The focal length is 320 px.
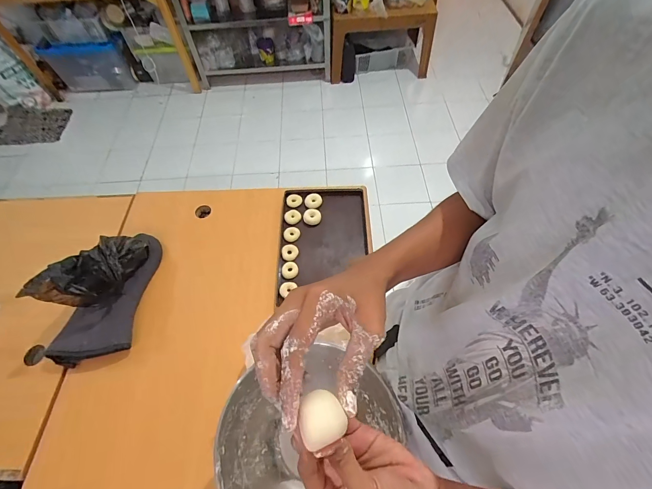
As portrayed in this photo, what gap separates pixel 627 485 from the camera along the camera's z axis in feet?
0.658

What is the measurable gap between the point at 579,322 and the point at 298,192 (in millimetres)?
800

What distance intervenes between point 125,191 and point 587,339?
214.1 cm

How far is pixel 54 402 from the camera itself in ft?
2.307

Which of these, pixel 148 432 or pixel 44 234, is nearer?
pixel 148 432

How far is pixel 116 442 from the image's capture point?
711 mm

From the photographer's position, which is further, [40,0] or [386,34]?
[386,34]

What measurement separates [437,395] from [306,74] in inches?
96.95

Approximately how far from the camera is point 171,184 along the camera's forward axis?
194.1 centimetres

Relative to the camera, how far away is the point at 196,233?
906 millimetres

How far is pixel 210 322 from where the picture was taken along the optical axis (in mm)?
863

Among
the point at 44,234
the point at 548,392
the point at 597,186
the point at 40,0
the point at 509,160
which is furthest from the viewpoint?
the point at 40,0

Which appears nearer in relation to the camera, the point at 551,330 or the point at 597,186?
the point at 597,186

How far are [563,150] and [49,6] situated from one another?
8.862ft

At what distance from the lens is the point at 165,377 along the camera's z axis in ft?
2.534

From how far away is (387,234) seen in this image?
1.819 metres

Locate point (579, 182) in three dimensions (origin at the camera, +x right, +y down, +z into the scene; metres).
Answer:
(0.164, -0.040, 0.210)

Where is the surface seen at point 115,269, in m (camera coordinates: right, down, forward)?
(-0.488, 0.057, 0.726)

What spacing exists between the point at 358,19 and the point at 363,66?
31.6cm

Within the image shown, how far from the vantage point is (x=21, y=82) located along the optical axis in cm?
193.5

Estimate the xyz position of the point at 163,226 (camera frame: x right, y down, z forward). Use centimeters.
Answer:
(-46.5, -5.1, 89.4)

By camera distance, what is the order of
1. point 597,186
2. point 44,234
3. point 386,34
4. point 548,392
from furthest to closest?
point 386,34, point 44,234, point 548,392, point 597,186

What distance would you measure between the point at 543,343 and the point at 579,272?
0.073 meters
